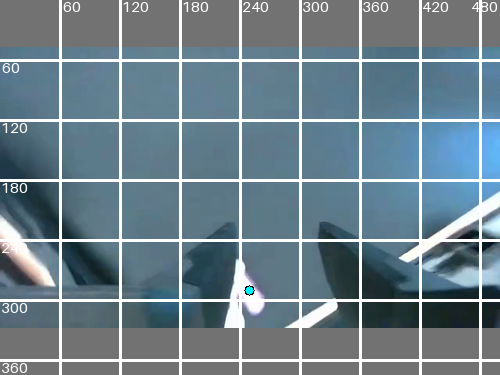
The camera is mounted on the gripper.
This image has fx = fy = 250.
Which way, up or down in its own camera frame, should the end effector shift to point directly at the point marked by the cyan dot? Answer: Down
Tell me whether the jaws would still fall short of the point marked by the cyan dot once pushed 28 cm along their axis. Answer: No
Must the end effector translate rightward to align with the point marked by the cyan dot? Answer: No
